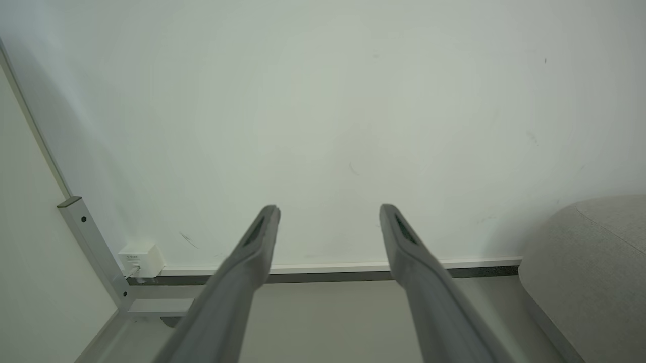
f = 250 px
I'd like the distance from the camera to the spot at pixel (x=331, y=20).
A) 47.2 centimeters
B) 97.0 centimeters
A) 47.2 centimeters
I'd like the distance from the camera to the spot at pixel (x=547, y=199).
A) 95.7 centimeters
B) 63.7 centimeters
B) 63.7 centimeters
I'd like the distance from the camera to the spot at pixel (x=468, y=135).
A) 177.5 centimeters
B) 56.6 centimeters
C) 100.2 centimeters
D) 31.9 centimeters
B) 56.6 centimeters
